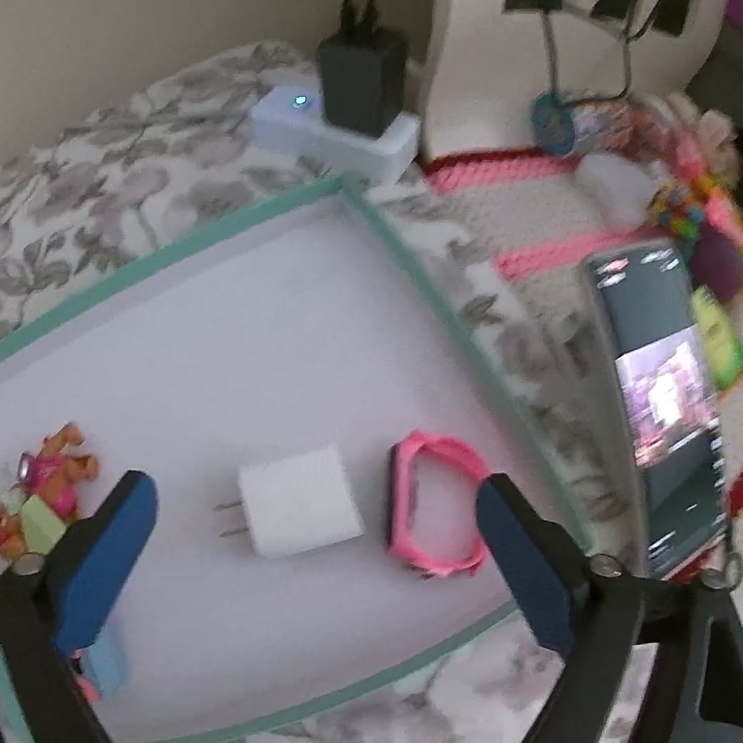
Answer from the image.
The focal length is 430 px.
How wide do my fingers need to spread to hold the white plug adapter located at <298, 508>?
4.3 cm.
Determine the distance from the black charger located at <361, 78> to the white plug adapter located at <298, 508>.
22.1 cm.
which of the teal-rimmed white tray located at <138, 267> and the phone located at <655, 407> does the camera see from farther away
The teal-rimmed white tray.
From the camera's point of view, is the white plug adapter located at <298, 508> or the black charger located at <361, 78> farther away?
The black charger.
